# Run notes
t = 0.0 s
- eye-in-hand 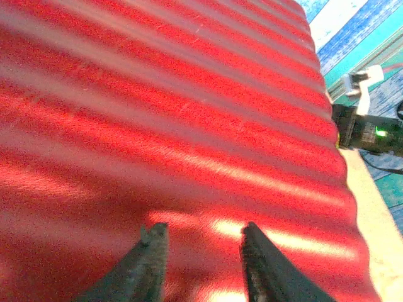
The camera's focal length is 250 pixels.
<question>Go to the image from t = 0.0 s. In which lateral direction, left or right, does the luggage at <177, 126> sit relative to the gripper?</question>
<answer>left</answer>
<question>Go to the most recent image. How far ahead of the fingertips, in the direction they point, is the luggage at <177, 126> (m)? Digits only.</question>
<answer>0.056</answer>
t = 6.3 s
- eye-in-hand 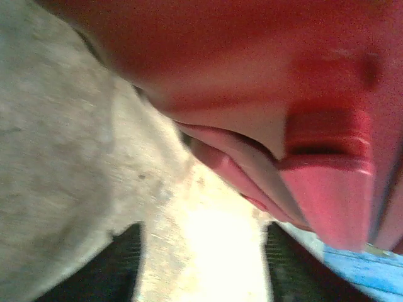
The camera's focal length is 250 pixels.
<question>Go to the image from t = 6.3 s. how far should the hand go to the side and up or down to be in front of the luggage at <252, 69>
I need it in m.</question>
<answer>right by 0.013 / up by 0.062</answer>
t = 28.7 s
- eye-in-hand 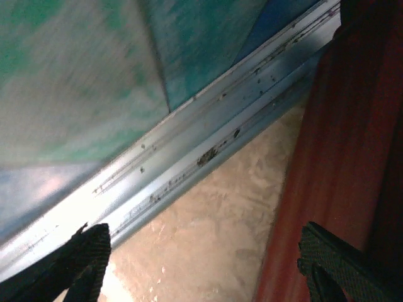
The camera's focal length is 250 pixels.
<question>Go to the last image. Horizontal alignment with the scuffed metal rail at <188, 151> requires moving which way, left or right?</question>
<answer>left</answer>
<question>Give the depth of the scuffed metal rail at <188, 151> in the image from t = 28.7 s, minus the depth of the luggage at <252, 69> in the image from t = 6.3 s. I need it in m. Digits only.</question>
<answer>0.149</answer>
